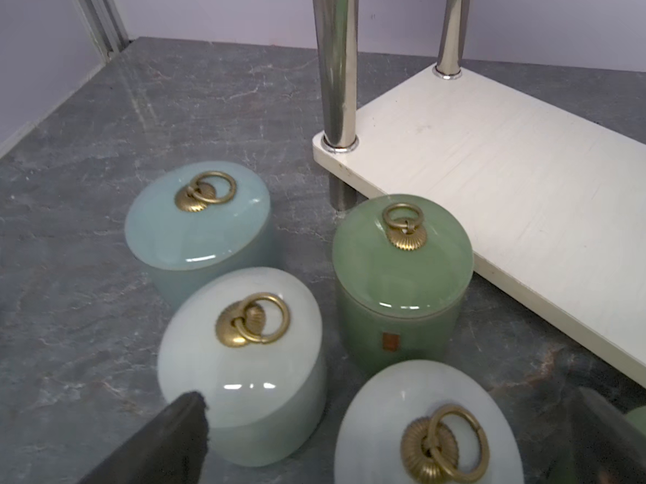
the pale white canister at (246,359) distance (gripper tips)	3.4 inches
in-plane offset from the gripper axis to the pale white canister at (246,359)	2.2 inches to the left, 1.6 inches down
